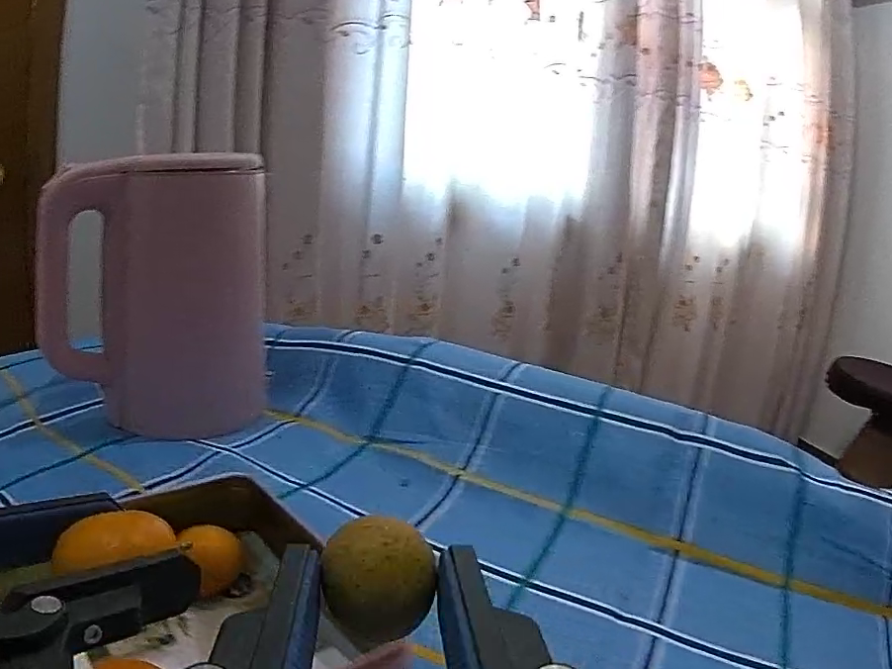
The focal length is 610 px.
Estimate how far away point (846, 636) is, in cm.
25.1
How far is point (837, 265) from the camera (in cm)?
175.2
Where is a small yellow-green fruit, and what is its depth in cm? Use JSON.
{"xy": [379, 571], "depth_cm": 11.4}
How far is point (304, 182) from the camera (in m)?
1.036
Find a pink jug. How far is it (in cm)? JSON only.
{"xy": [181, 361], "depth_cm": 44.0}
